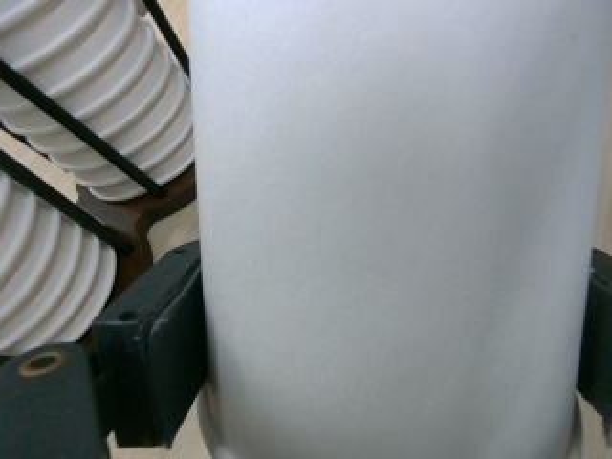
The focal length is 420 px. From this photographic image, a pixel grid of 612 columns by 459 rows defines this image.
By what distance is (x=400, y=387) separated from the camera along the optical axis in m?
0.063

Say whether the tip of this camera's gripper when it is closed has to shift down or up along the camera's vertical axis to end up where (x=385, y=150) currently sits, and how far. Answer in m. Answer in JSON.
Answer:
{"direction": "up", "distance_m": 0.018}

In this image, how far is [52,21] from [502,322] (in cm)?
19.5

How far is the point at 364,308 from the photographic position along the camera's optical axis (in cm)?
6.1

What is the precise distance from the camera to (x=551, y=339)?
65 millimetres

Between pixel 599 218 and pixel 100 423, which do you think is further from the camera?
pixel 599 218

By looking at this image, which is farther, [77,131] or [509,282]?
[77,131]

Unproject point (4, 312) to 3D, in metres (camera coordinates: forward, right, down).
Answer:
(0.173, -0.118, 0.033)

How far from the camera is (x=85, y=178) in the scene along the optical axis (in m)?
0.233

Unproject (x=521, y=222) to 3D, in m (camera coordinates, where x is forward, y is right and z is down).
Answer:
(0.058, 0.031, -0.001)

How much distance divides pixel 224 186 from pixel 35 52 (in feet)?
0.512

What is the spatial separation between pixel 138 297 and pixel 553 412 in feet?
0.249

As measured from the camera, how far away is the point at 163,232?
244mm

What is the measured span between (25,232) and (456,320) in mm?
178

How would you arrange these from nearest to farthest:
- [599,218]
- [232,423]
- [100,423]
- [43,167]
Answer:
[100,423] < [232,423] < [599,218] < [43,167]

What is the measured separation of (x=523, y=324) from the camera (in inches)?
2.46

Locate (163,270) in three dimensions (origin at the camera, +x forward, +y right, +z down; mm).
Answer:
(84, -28, 8)

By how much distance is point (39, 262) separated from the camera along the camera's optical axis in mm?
182

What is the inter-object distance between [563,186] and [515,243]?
0.037 feet

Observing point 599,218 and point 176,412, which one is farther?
point 599,218

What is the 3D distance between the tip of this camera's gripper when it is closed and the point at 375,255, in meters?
0.055

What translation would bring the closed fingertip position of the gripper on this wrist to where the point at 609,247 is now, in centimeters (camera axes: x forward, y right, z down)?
(4.7, 10.4, 0.0)

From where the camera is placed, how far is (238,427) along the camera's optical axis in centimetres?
7.5

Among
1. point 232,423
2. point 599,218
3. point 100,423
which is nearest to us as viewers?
point 100,423

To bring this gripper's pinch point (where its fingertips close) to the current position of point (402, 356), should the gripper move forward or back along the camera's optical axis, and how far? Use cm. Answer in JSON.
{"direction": "back", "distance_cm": 5.1}

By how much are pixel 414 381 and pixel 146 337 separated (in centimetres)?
4.3

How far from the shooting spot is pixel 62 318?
0.635 feet
